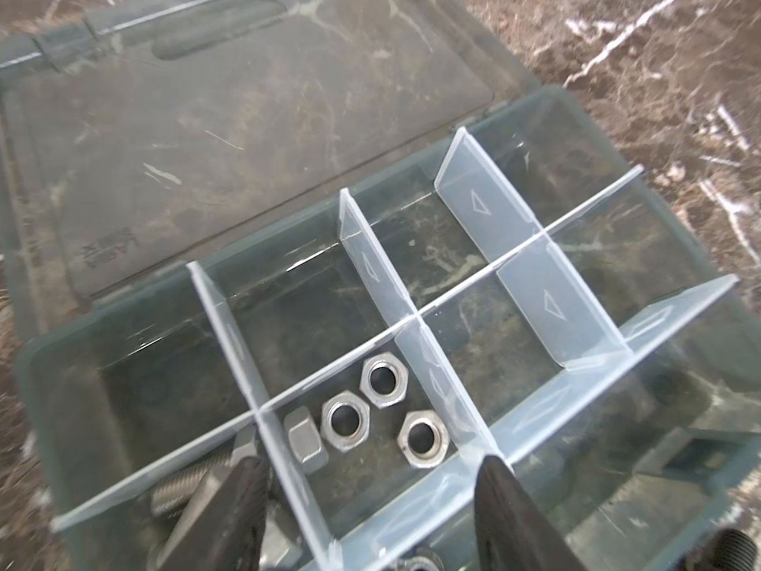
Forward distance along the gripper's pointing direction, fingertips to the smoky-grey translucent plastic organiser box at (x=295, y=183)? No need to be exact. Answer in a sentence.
Measured along the approach axis, the fingertips are short of the smoky-grey translucent plastic organiser box at (x=295, y=183) by 0.17 meters.
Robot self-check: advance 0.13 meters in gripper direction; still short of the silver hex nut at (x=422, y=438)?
nope
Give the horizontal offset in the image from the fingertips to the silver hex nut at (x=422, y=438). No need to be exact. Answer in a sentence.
To line the gripper up with the silver hex nut at (x=422, y=438), it needs to move 0.03 meters to the right.
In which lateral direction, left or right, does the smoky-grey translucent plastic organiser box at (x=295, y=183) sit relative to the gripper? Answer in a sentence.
In the photo, the smoky-grey translucent plastic organiser box at (x=295, y=183) is found to the left of the gripper.
